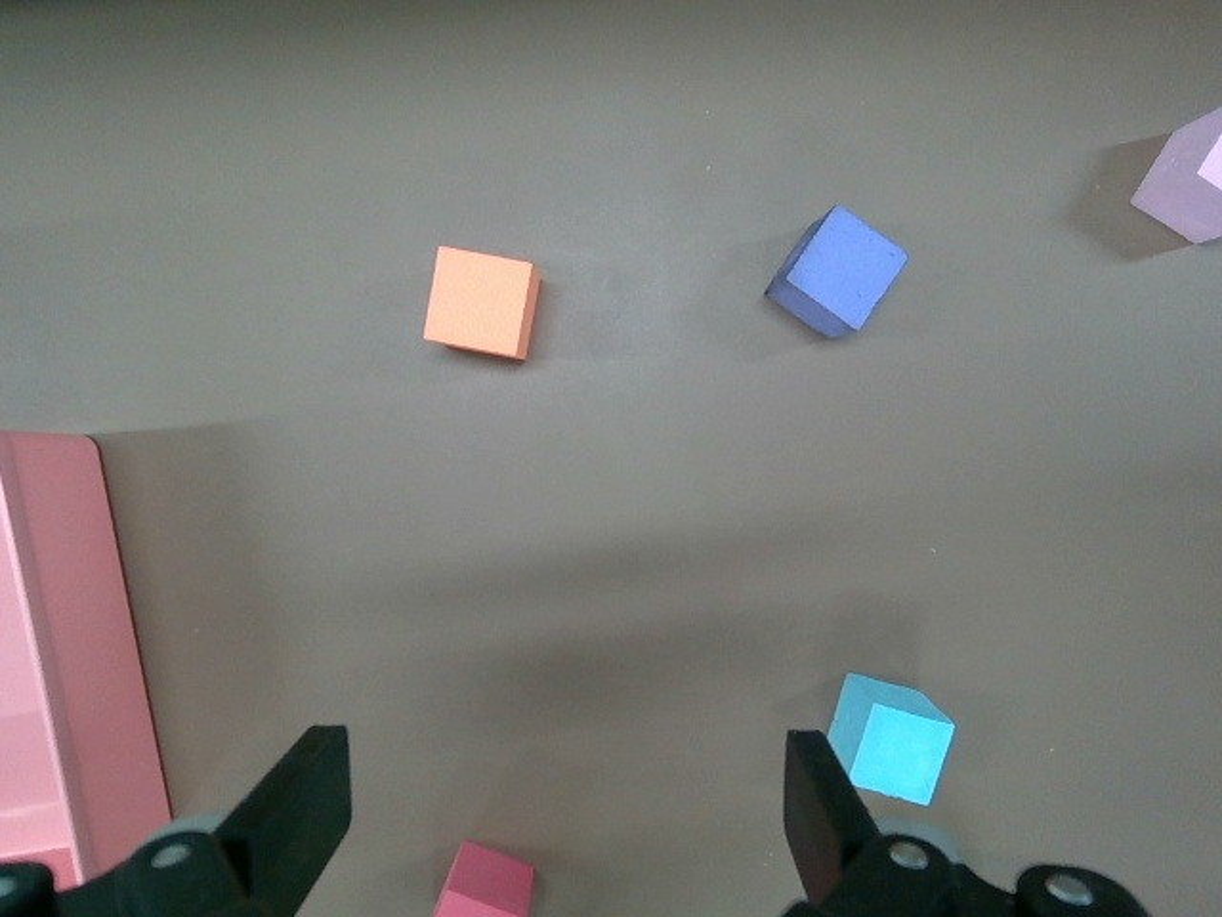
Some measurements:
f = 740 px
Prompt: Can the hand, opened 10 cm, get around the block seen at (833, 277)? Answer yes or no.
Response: yes

